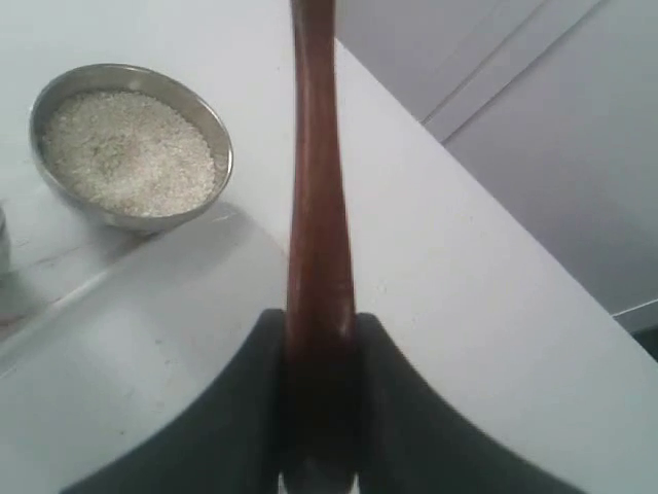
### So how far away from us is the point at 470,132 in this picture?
121.0 cm

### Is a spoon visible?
yes

